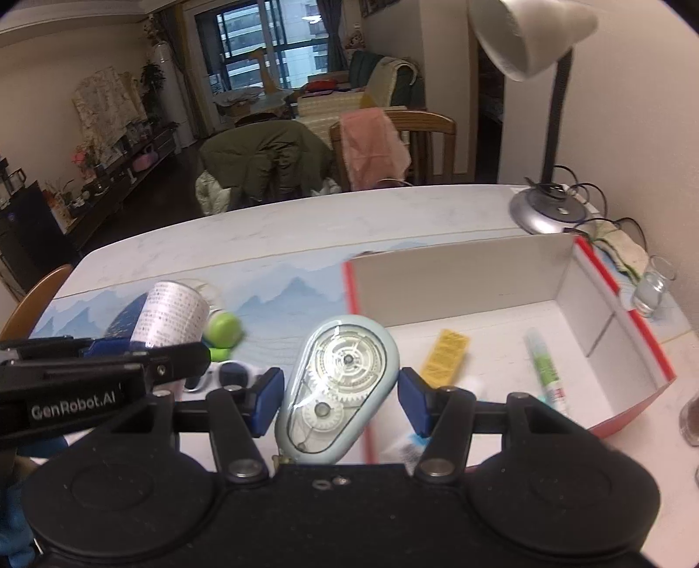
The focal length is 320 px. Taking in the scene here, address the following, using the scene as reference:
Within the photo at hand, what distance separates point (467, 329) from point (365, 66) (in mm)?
3245

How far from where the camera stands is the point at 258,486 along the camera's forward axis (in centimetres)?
5.2

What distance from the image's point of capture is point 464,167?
6.774 ft

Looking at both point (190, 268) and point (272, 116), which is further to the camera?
point (272, 116)

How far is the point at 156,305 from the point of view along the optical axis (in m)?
0.156

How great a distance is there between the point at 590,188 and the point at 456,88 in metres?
1.509

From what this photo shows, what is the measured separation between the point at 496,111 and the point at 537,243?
10.810 feet

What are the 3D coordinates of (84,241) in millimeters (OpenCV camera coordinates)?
(-2240, -499, 2151)

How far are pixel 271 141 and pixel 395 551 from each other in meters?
1.317

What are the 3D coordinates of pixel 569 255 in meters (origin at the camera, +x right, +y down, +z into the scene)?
(0.274, -0.052, 0.322)

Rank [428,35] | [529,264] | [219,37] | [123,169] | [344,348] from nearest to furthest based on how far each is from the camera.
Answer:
[344,348], [529,264], [428,35], [123,169], [219,37]

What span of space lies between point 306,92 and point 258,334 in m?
3.433

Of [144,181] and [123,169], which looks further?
[144,181]

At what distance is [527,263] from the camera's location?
0.332 meters

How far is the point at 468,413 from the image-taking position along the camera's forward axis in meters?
0.079

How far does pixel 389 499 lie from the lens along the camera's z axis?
49 millimetres

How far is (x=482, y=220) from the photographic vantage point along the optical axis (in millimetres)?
524

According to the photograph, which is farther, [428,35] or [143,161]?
[143,161]

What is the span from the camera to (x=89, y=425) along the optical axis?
0.242 ft

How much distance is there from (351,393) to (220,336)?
0.285 metres

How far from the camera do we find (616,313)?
0.804 feet

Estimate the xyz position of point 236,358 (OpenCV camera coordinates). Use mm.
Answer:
(-131, 74, 384)

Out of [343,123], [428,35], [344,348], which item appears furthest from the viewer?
[428,35]
